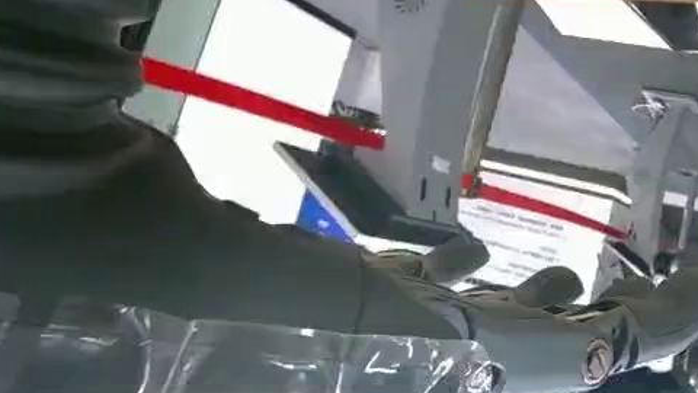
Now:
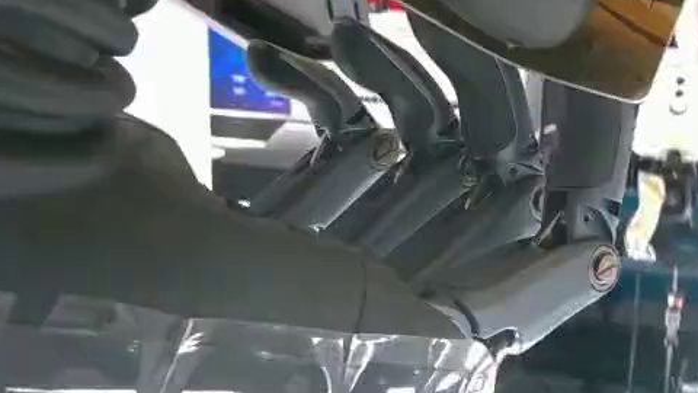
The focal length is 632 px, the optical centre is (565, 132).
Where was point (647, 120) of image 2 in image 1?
out of view
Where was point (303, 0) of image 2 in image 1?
[402, 175]
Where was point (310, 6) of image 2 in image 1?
[407, 182]
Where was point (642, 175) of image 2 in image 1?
out of view
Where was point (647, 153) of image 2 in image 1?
out of view
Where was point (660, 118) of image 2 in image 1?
out of view
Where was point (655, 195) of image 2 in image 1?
out of view
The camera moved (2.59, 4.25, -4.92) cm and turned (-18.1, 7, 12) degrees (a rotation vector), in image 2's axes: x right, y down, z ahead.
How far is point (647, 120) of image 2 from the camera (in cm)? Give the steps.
In image 1: out of view, so can't triangulate
Depth by eye ≈ 219.5 cm
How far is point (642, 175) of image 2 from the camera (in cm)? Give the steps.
In image 1: out of view, so can't triangulate
Depth by eye ≈ 215.8 cm
